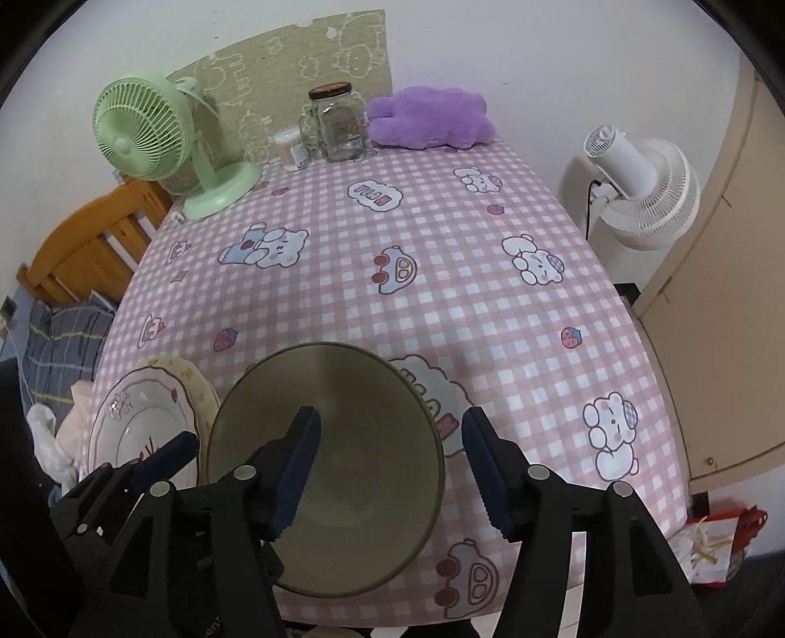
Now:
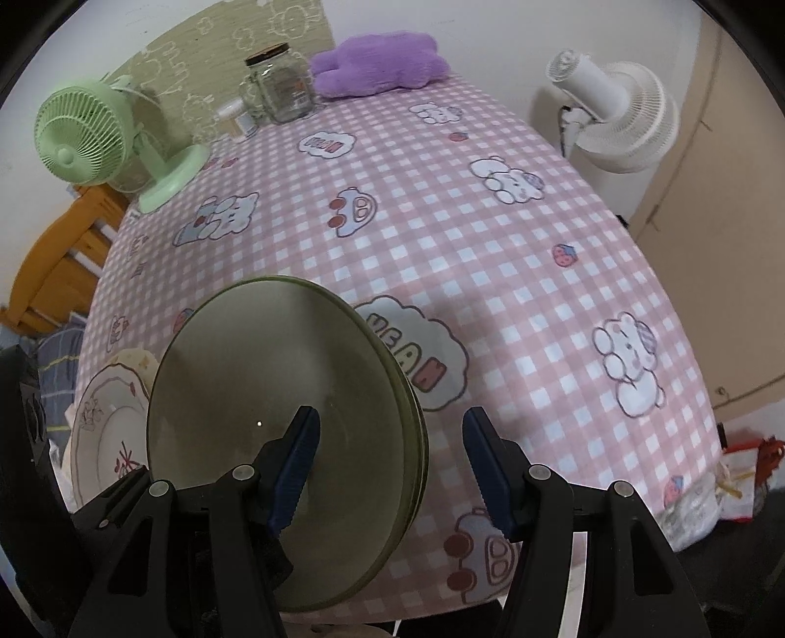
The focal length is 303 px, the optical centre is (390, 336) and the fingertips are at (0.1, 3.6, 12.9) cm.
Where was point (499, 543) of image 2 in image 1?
[482, 569]
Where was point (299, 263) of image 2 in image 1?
[342, 310]
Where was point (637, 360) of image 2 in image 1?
[618, 434]
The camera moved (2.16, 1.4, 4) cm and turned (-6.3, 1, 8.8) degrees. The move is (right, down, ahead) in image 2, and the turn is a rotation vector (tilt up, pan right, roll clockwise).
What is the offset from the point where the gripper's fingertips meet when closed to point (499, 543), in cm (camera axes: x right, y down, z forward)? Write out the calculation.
In image 1: (482, 569)
Lens distortion: too large to triangulate
Estimated depth ~ 14.4 cm
Right of the camera ~ 6.7 cm
Down from the camera ~ 12.6 cm
From the fingertips = (right, down, depth) - fingertips = (6.7, 12.6, 14.4) - (0.1, 3.6, 12.9) = (6.6, 9.0, 1.5) cm
Between the fingers? no
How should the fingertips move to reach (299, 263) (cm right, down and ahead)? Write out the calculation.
In image 1: (342, 310)
Lens distortion: too large to triangulate
Estimated depth ~ 25.0 cm
Right of the camera ~ -7.9 cm
Down from the camera ~ -6.4 cm
From the fingertips = (right, down, depth) - fingertips = (-7.9, -6.4, 25.0) - (0.1, 3.6, 12.9) = (-8.0, -10.0, 12.1) cm
Between the fingers? no
